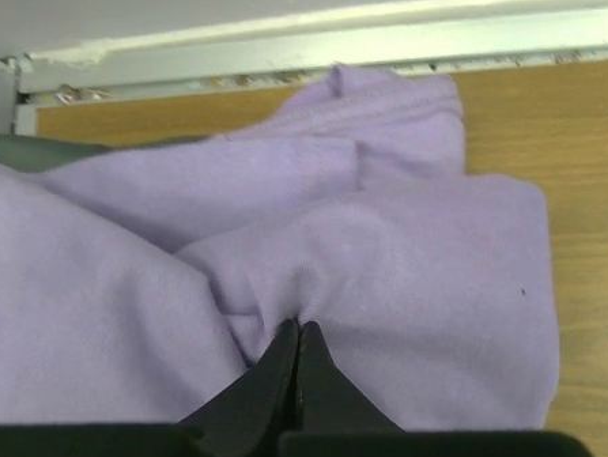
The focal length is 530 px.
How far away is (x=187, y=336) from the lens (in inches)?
6.46

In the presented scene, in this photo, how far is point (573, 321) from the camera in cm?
24.0

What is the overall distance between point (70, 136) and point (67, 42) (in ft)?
0.210

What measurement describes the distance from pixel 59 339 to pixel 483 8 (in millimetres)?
248

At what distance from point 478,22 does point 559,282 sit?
0.454 ft

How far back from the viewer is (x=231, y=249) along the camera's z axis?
17.2 centimetres

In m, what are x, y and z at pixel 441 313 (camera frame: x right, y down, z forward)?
(0.040, 0.025, 0.153)

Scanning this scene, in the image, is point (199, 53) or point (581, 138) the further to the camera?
point (199, 53)

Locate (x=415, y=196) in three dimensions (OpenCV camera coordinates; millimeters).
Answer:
(35, -10, 167)

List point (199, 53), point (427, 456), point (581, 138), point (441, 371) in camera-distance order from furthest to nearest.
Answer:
1. point (199, 53)
2. point (581, 138)
3. point (441, 371)
4. point (427, 456)

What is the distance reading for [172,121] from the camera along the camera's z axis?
311 mm

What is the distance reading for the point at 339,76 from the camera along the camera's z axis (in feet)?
0.699

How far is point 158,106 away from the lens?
0.314 metres

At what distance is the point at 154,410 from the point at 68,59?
27.2cm

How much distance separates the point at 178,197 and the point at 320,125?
0.058m

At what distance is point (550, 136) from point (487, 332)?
0.142 m

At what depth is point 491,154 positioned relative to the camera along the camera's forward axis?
261 mm

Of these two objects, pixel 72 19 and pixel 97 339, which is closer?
pixel 97 339

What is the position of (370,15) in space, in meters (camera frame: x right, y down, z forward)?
(0.036, -0.114, 0.292)

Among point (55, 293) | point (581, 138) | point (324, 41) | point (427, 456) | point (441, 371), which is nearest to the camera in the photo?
point (427, 456)

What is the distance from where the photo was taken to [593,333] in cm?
23.7

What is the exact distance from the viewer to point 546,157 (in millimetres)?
255

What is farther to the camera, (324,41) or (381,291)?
(324,41)
